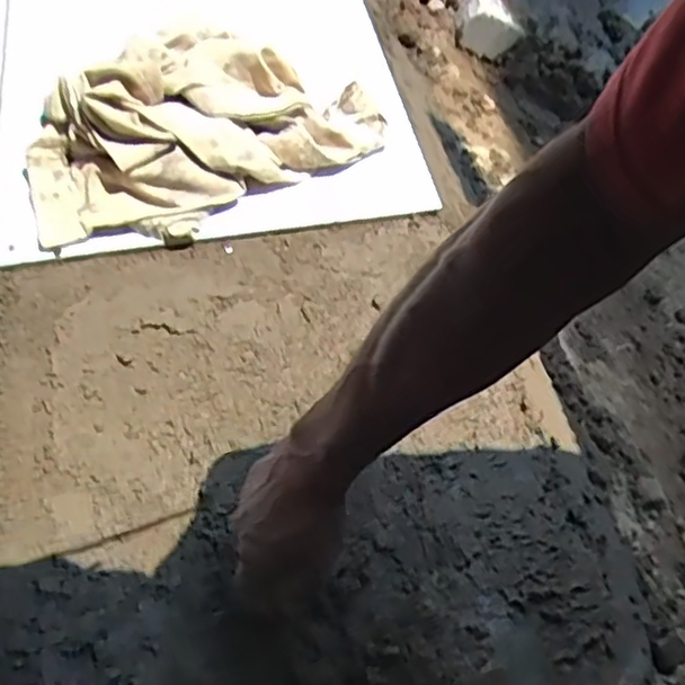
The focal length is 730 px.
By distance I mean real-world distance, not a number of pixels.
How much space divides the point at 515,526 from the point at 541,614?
77 millimetres

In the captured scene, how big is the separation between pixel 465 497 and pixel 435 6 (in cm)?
97.5

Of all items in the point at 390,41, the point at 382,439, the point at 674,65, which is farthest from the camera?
the point at 390,41

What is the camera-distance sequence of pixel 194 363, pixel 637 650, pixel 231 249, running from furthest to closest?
pixel 231 249, pixel 194 363, pixel 637 650

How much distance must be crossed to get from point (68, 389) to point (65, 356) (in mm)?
36

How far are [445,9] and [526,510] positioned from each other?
99.4cm

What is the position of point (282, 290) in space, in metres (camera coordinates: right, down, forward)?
(-0.065, -0.057, 0.791)

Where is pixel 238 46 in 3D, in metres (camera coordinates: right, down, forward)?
(-0.117, -0.331, 0.818)

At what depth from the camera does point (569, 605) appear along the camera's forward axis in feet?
2.022

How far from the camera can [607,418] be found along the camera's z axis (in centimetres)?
86.8

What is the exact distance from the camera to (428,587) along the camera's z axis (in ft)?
2.028

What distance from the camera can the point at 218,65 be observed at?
0.802 m

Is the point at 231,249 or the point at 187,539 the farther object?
the point at 231,249

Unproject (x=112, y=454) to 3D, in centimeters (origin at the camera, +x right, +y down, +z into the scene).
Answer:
(-21.2, 10.3, 67.2)

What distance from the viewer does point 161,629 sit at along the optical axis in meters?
0.586

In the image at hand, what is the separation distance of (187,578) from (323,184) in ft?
1.568

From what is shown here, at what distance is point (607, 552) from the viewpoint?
0.676 m

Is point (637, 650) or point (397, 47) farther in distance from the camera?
point (397, 47)

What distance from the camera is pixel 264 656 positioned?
1.825ft

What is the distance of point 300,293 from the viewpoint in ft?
2.572

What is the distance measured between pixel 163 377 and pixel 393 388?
0.377 metres

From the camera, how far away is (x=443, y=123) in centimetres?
115.8

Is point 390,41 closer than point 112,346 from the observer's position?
No
